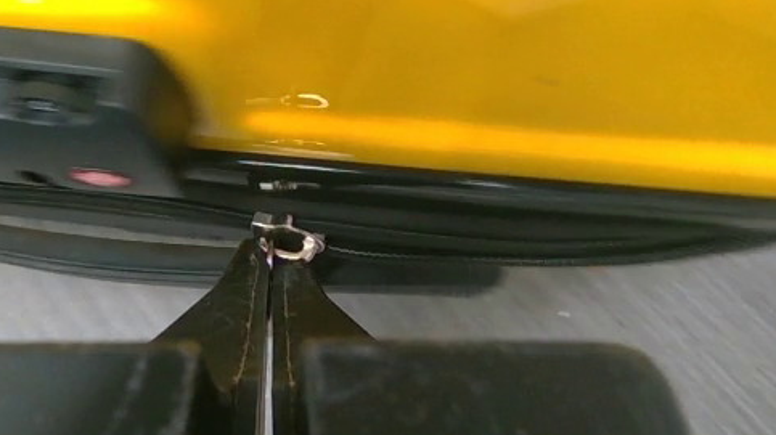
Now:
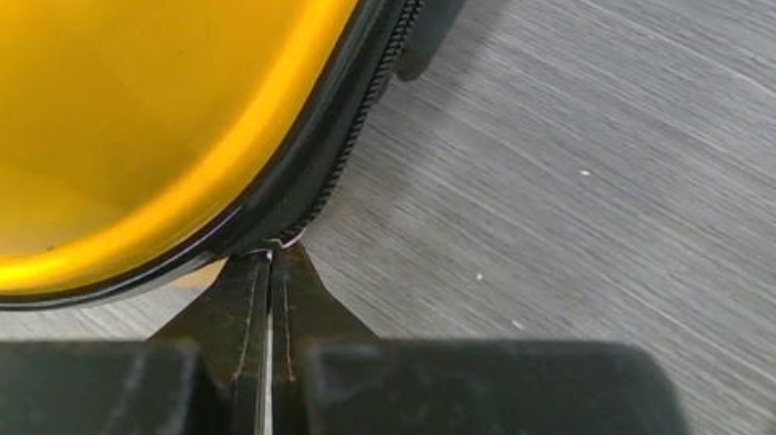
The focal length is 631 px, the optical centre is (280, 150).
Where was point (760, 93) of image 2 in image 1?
out of view
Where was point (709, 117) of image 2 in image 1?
out of view
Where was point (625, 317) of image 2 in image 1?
[704, 393]
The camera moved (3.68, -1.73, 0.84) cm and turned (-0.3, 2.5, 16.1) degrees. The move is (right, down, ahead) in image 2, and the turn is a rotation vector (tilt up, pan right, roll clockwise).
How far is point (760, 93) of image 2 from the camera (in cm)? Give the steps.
Same point in image 1: out of view, so can't triangulate
Estimated depth: about 23.0 cm
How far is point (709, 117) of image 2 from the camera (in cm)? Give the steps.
Same point in image 1: out of view, so can't triangulate
Estimated depth: about 23.0 cm
